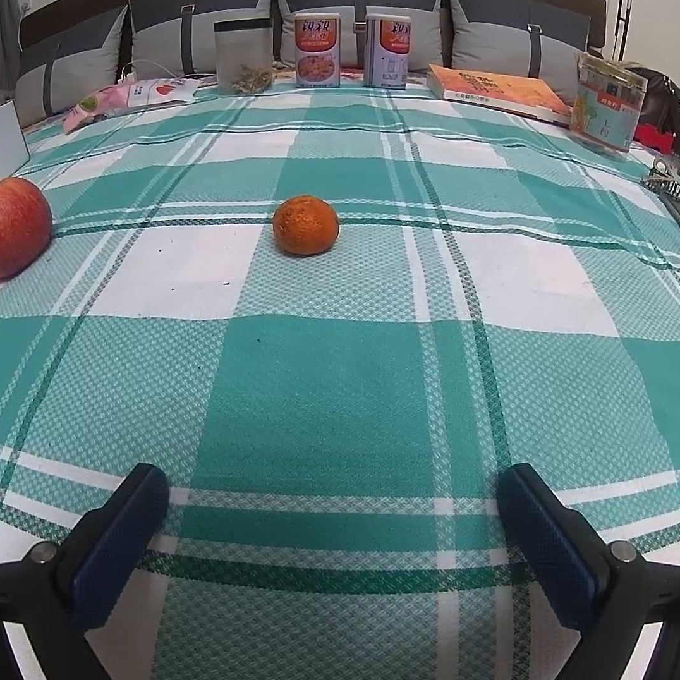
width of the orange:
3 cm
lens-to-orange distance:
17 cm
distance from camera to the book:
42 cm
